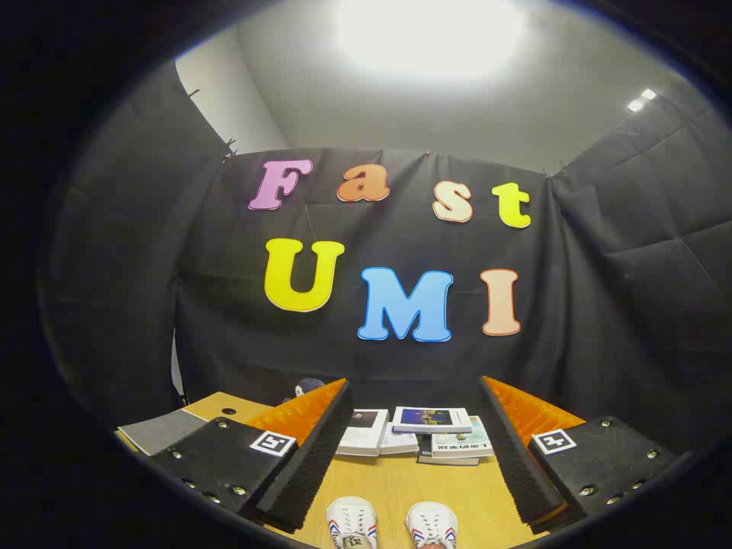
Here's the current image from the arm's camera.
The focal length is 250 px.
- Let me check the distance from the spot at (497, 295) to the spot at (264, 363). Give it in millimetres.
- That's roughly 998 mm.
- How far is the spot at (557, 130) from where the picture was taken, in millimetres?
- Maybe 1305 mm.
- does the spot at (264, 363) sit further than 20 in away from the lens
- Yes
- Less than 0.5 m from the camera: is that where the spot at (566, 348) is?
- No
